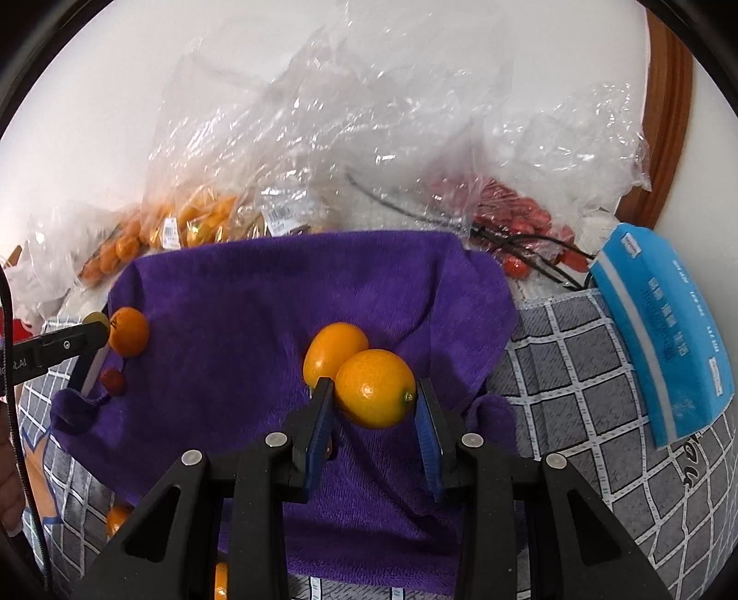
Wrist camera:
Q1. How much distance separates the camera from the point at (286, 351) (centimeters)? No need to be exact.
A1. About 18 cm

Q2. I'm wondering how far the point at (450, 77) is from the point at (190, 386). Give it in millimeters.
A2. About 252 mm

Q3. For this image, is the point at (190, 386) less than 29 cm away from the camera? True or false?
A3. True

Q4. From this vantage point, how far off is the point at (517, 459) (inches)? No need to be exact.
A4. About 3 in

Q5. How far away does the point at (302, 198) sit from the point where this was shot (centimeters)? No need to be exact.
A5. About 21 cm

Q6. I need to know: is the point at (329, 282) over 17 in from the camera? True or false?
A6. False

